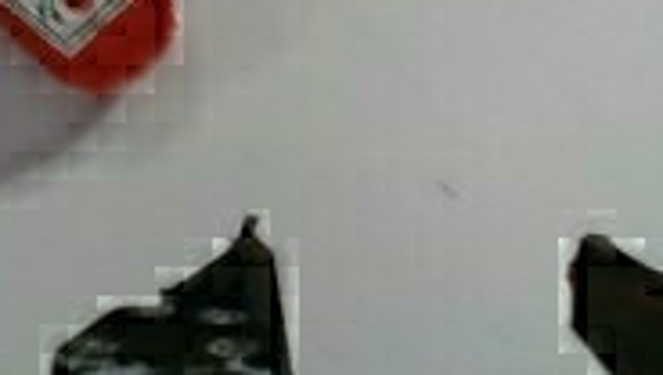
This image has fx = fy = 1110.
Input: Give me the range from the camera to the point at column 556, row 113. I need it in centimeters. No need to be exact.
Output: ~57 centimeters.
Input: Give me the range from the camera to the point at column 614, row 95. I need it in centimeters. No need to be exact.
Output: ~57 centimeters.
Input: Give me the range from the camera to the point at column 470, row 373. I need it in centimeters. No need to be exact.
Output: ~56 centimeters.
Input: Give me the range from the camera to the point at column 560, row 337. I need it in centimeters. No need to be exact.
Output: ~57 centimeters.
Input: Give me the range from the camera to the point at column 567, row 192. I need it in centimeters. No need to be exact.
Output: ~57 centimeters.
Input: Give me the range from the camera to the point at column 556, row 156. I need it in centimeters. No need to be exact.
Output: ~57 centimeters.
